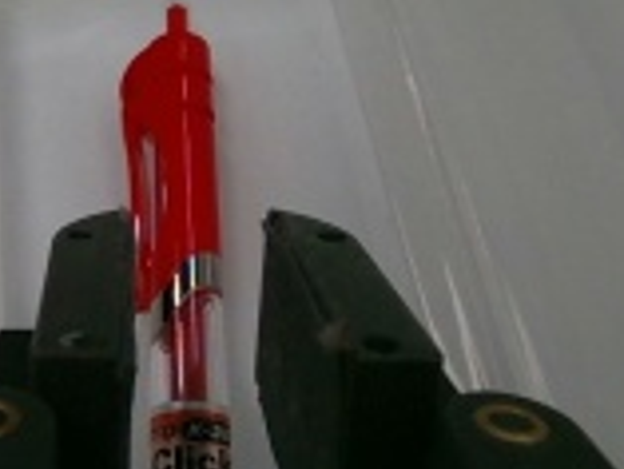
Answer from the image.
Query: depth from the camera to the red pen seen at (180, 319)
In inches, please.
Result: 4.3 inches
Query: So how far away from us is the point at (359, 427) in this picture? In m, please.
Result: 0.075 meters
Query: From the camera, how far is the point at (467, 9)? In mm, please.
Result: 175 millimeters
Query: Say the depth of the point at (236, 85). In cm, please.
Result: 16.0 centimeters
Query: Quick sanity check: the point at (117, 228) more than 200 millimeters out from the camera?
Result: No
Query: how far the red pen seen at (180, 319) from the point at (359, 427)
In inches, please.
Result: 1.6 inches
